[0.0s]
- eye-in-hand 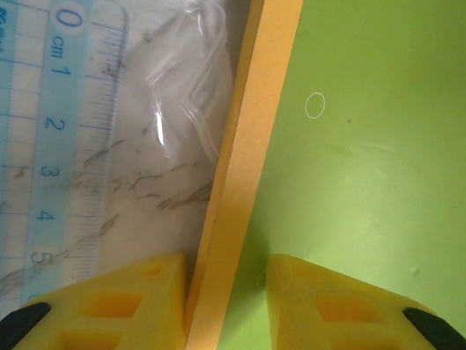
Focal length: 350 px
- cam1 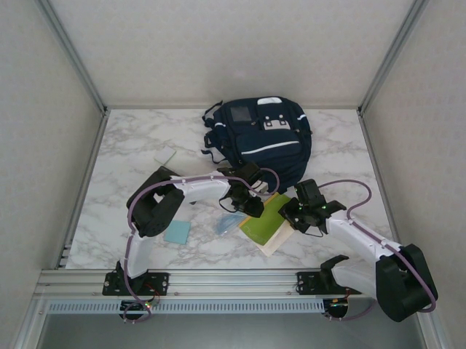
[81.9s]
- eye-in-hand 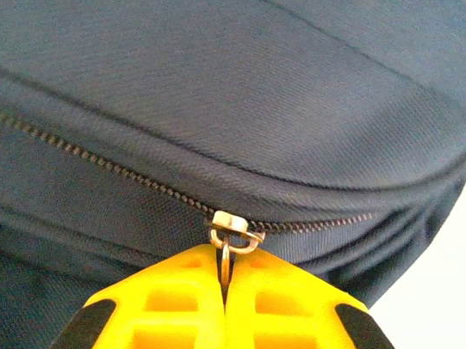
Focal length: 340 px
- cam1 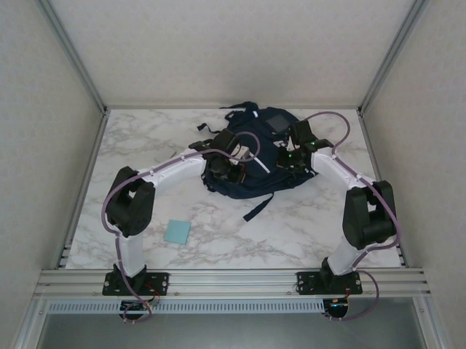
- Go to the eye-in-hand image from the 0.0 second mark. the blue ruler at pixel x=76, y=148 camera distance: 7.0 cm
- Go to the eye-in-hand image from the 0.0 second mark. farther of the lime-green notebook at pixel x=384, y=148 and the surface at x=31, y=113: The lime-green notebook at pixel x=384, y=148
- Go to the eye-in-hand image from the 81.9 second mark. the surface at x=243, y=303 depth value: 6.5 cm
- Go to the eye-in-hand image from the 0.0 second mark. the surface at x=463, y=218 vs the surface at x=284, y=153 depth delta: 4.4 cm
